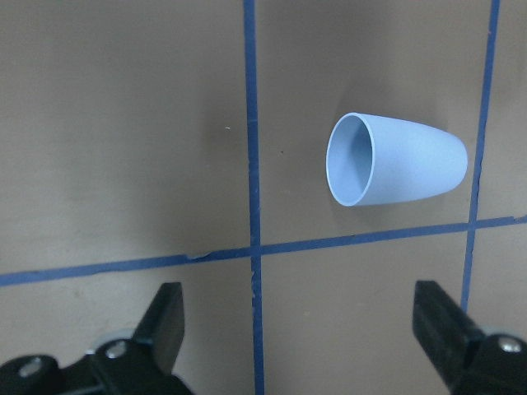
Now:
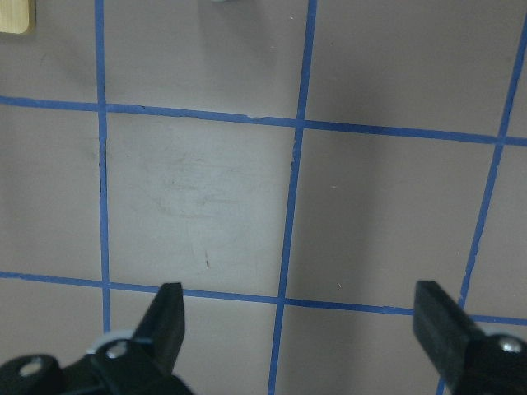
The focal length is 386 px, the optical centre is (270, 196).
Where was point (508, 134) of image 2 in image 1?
[478, 218]
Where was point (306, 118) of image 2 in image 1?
[262, 242]
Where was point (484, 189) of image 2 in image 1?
[463, 278]
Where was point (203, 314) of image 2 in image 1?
out of view
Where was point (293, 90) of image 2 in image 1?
[241, 214]
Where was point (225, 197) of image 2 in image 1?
hidden
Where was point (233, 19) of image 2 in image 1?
[148, 140]
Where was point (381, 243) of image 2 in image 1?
[368, 361]
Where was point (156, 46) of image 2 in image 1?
[40, 190]
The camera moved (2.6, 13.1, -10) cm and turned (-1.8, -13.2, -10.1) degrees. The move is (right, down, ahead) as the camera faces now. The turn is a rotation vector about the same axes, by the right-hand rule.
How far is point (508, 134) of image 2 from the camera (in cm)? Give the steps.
In image 1: (478, 218)
Lens distortion: small
Corrected for the turn = (478, 218) rotated by (1.8, 13.2, 10.1) degrees = (602, 260)
Shift in y = 260 − 134 = 126 px
Pixels from centre = 260 − 196 = 64 px
Depth = (focal length × move down − pixels from centre × move ahead) ÷ shift = (386 × 13.1 − 64 × (-10)) ÷ 126 = (5056.6 − (-640)) ÷ 126 = 5696.6 ÷ 126 = 45.2 cm
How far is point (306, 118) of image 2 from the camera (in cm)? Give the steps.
In image 1: (262, 242)
Lens distortion: small
Corrected for the turn = (262, 242) rotated by (1.8, 13.2, 10.1) degrees = (344, 236)
Shift in y = 236 − 118 = 118 px
Pixels from centre = 236 − 196 = 40 px
Depth = (focal length × move down − pixels from centre × move ahead) ÷ shift = (386 × 13.1 − 40 × (-10)) ÷ 118 = (5056.6 − (-400)) ÷ 118 = 5456.6 ÷ 118 = 46.2 cm
